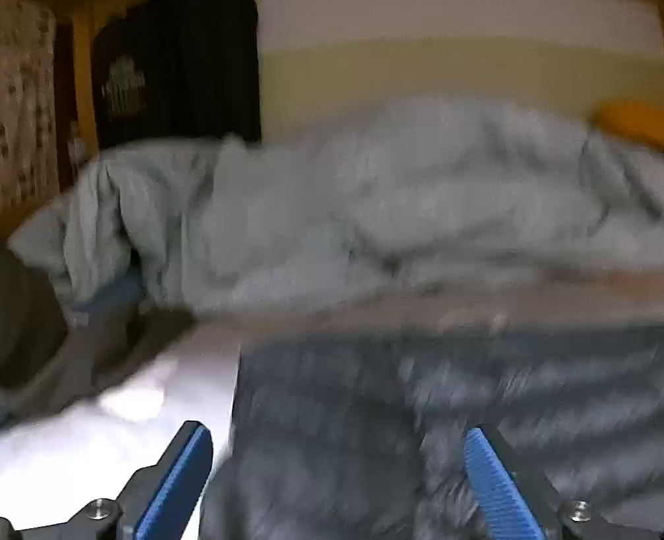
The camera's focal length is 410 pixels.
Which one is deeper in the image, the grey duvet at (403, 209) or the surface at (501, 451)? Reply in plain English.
That's the grey duvet at (403, 209).
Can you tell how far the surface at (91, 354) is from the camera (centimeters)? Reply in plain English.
Around 39.1 centimetres.
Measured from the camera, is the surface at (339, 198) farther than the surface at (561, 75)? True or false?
False
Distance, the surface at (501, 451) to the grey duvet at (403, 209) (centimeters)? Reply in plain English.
Just about 53.7 centimetres.
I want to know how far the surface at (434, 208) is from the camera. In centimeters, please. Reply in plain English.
59.4 centimetres, roughly.
